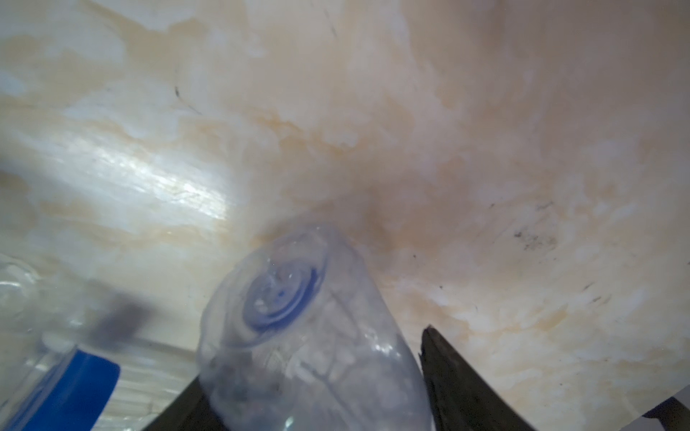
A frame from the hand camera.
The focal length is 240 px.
> Is point 441,84 in excess of 4.7 cm from the lens? Format: JSON
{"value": true}
> From this vantage point, how far off is point 128,129, in centimetres? Format: JSON
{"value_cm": 7}
> Give me the depth of point 586,22. In centimetres, please. Format: JSON
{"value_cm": 8}
